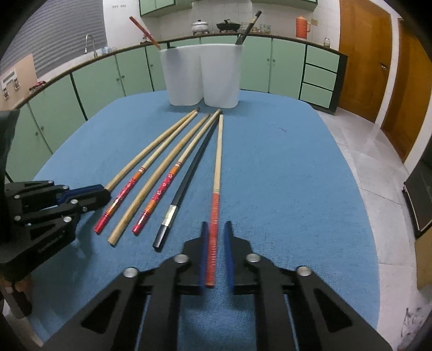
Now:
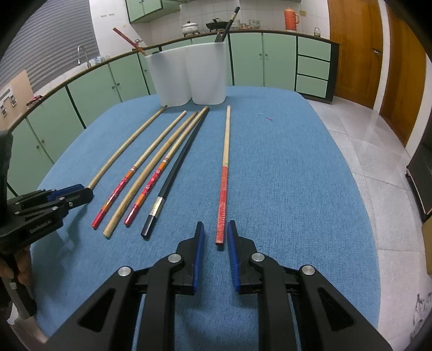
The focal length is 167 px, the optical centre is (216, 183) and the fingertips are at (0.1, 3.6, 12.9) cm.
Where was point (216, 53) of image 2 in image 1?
[234, 55]
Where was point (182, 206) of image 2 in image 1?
[196, 218]
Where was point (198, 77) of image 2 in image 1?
[212, 78]
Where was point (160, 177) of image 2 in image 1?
[172, 183]
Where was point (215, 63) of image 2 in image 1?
[232, 65]
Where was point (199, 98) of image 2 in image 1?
[212, 100]
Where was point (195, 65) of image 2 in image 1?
[211, 65]
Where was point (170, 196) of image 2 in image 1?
[183, 206]
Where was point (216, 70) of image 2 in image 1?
[232, 72]
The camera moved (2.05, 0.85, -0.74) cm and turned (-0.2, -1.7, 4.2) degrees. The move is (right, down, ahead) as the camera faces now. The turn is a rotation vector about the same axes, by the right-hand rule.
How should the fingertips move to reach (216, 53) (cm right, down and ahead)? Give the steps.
In image 1: (234, 55)
Lens distortion: too large to triangulate
Estimated depth ≈ 21.1 cm
Right of the camera ≈ 0.1 cm
Down from the camera ≈ -21.6 cm
From the fingertips = (right, down, depth) − fingertips = (0.1, -21.6, 21.1) − (0.1, 3.6, 12.9) = (0.0, -25.2, 8.2) cm
Between the fingers? no
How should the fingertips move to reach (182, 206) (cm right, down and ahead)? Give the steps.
In image 1: (196, 218)
Lens distortion: small
Without the rotation = (196, 218) rotated by (0.2, 1.7, -4.2) degrees = (204, 218)
Disparity in x = 204 − 182 = 22 px
Pixels from centre = 204 − 216 = -12 px
Depth = (focal length × move right − pixels from centre × move ahead) ÷ disparity = (167 × 2.05 − (-12) × (-0.74)) ÷ 22 = (342.35 − 8.88) ÷ 22 = 333.47 ÷ 22 = 15.2 cm
Right of the camera = (x − centre x) × depth ÷ focal length = (182 − 216) × 15.2 ÷ 167 = -3.1 cm
Down from the camera = (y − centre y) × depth ÷ focal length = (206 − 183) × 15.2 ÷ 167 = 2.1 cm
From the fingertips = (right, down, depth) − fingertips = (-3.1, 2.1, 15.2) − (0.1, 3.6, 12.9) = (-3.2, -1.5, 2.3) cm
Between the fingers? no
